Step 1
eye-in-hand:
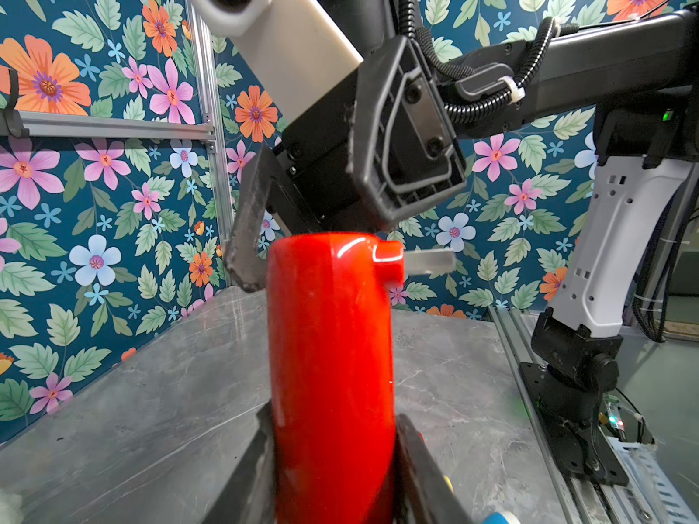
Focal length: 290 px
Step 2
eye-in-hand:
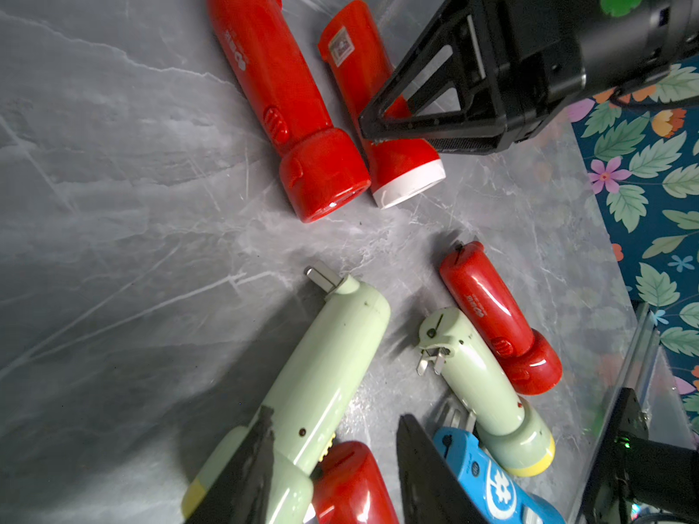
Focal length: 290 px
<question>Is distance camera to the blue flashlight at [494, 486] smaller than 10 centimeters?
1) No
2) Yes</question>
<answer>1</answer>
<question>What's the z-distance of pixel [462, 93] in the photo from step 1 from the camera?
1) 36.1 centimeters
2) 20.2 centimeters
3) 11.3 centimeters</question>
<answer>2</answer>
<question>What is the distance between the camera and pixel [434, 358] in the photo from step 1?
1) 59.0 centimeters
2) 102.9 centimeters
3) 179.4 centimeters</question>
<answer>1</answer>
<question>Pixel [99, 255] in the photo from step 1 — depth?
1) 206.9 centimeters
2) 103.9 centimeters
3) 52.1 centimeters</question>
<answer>3</answer>
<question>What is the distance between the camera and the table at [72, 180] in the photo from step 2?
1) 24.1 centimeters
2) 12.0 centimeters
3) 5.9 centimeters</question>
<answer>2</answer>
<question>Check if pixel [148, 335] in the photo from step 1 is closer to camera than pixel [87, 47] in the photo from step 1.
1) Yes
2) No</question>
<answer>2</answer>
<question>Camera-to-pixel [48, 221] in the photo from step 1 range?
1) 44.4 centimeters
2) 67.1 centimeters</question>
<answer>1</answer>
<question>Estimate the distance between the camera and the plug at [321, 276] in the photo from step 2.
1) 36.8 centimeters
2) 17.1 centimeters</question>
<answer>2</answer>
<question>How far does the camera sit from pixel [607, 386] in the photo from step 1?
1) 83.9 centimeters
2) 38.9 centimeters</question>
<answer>2</answer>
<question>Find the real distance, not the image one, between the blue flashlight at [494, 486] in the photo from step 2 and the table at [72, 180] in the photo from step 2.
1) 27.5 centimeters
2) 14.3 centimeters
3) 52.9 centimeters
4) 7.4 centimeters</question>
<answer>1</answer>
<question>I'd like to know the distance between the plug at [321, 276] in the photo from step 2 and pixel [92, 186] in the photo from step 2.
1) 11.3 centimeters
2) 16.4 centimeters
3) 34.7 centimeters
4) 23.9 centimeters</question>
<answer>1</answer>
